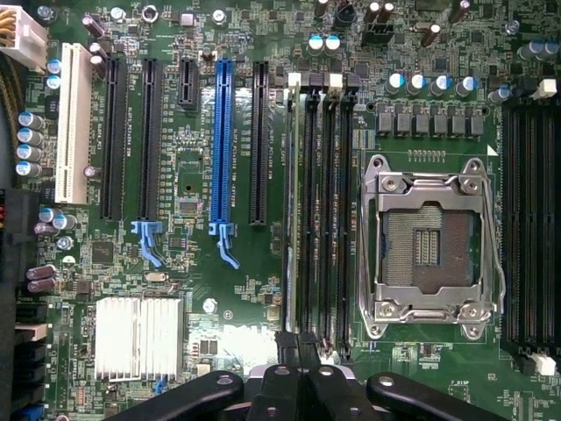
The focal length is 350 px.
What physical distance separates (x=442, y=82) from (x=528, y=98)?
47mm

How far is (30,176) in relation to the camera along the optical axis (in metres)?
0.195

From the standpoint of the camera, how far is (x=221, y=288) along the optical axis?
0.196 metres

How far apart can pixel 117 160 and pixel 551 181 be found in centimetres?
25.0

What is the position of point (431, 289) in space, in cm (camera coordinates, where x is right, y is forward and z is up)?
(8.6, 19.4, -4.3)

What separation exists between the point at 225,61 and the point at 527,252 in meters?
0.201

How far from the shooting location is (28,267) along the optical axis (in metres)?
0.187

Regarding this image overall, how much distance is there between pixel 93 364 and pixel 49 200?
0.315ft

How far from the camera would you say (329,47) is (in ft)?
0.632

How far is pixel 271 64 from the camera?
0.201 meters

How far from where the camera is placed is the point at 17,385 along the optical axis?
0.183 m

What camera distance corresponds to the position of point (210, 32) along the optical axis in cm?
20.1

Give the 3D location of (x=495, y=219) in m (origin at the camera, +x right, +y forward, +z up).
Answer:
(0.126, 0.199, -0.003)

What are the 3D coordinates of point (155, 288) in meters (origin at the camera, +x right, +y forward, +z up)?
(-0.071, 0.196, -0.042)

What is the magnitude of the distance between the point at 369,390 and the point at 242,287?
115 mm

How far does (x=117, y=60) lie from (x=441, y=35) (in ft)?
0.612

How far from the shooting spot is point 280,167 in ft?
0.653

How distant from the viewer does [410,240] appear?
0.195 m
